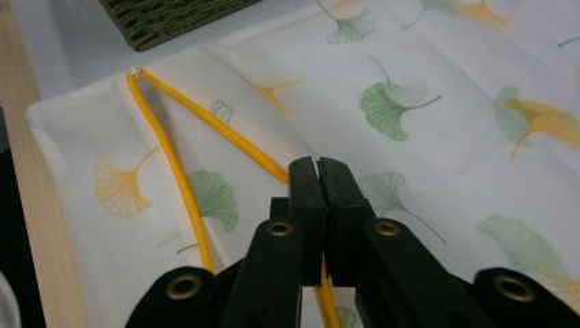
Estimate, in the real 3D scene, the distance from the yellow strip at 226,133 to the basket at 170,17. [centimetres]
12.5
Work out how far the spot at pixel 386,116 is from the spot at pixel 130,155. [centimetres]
19.9
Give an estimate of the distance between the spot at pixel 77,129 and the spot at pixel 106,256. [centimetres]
11.3
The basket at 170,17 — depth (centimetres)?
26.1
